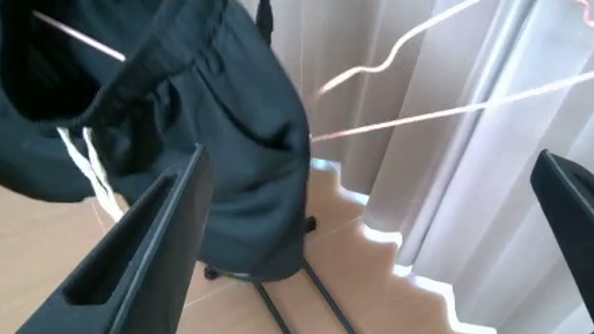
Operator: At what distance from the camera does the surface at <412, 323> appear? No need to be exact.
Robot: 133 cm, roughly.
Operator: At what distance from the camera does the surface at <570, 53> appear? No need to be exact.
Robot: 75 cm, roughly.
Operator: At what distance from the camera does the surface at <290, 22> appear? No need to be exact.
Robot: 164 cm, roughly.
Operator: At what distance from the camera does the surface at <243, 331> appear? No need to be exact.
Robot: 130 cm, roughly.
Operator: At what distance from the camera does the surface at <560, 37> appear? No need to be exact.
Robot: 75 cm, roughly.
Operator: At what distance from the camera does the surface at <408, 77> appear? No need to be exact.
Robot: 116 cm, roughly.
